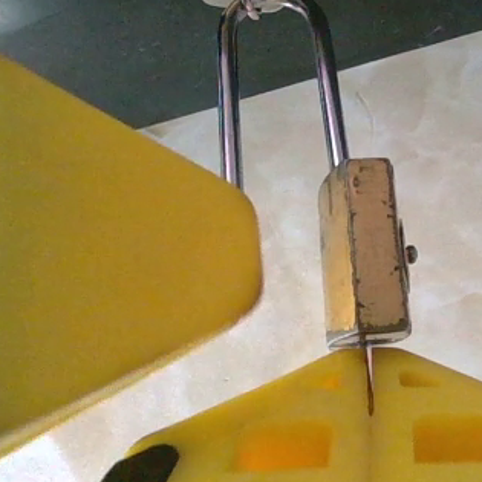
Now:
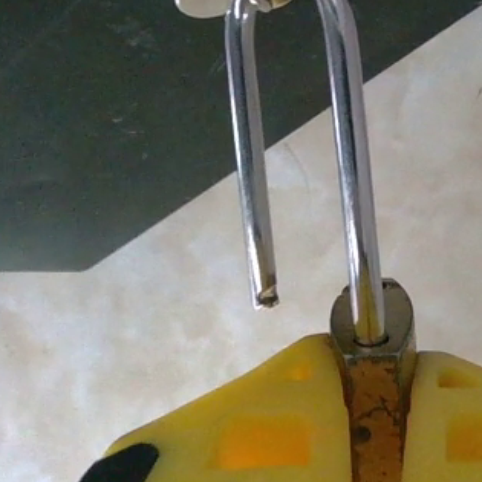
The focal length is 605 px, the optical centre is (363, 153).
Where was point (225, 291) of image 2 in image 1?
[290, 204]
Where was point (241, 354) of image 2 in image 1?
[297, 256]
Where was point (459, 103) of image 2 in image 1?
out of view
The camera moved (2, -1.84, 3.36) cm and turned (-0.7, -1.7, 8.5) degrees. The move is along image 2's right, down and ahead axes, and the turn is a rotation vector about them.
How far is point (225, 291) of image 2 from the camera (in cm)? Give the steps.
Match in image 1: (290, 204)
Lens distortion: small
Without the rotation = (290, 204) rotated by (0.7, 1.7, -8.5) degrees = (316, 205)
Shift in x = 316 − 225 = 91 px
Pixels from centre = 316 − 363 = -47 px
Depth = (focal length × move right − pixels from centre × move ahead) / shift = (605 × 2 − (-47) × 3.36) / 91 = (1210 − (-157.92)) / 91 = 1367.92 / 91 = 15.0 cm
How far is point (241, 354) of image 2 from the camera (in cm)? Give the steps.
Match in image 1: (297, 256)
Lens distortion: small
Without the rotation = (297, 256) rotated by (0.7, 1.7, -8.5) degrees = (330, 255)
Shift in y = 255 − 354 = -99 px
Pixels from centre = 255 − 153 = 102 px
Depth = (focal length × move down − pixels from centre × move ahead) / shift = (605 × (-1.84) − 102 × 3.36) / (-99) = (-1113.2 − 342.72) / (-99) = -1455.92 / (-99) = 14.7 cm
